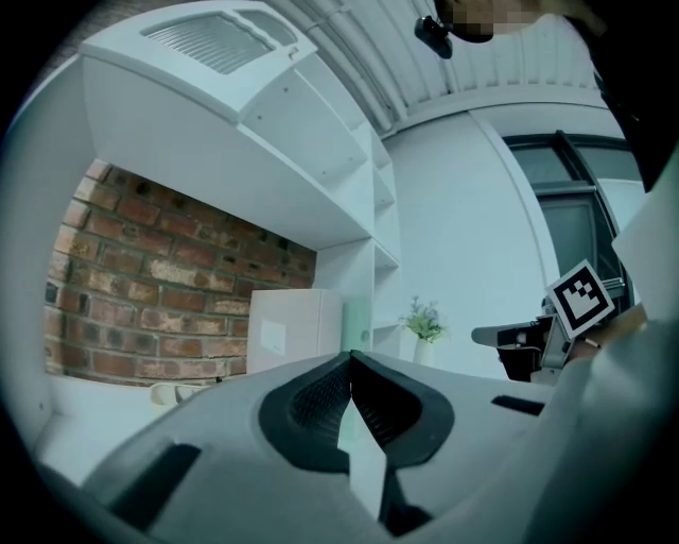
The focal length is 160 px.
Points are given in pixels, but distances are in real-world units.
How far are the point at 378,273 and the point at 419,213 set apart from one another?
569 mm

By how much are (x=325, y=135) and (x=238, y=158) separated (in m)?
0.365

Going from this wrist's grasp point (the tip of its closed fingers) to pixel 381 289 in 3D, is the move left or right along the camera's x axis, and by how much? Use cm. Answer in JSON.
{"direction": "right", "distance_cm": 15.9}

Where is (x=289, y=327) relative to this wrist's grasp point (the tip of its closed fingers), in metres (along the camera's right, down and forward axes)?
(-0.100, 0.043, 0.151)

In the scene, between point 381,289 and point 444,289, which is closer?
point 381,289

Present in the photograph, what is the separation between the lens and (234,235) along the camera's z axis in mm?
414

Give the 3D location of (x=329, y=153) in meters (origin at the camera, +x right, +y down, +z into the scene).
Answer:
(-0.048, -0.423, 0.497)

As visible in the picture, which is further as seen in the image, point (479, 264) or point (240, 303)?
point (479, 264)

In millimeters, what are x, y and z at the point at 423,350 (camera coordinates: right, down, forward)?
(247, 238, 433)

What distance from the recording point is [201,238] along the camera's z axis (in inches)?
13.22

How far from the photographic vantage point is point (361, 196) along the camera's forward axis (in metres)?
0.498

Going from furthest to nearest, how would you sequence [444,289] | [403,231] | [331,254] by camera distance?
[403,231]
[444,289]
[331,254]

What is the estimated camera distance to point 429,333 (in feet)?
1.393

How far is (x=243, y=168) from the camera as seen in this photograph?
219 mm

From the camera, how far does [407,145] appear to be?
1.114 metres

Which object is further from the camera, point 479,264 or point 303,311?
point 479,264

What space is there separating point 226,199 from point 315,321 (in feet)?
1.070

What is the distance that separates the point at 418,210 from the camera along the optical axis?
0.956 m

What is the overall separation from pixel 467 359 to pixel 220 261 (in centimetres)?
109.5

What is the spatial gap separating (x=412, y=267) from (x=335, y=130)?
0.780 metres

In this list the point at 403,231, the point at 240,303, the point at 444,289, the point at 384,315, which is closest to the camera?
the point at 240,303

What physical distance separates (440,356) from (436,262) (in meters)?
0.507

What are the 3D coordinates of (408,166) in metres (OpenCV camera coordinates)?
(0.514, -0.824, 1.068)

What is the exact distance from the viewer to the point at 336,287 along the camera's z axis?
492mm

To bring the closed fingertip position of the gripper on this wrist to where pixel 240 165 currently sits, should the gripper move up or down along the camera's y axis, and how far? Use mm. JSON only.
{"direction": "up", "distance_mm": 231}

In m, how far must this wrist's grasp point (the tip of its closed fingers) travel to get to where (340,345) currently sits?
0.168

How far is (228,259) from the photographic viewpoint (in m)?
0.396
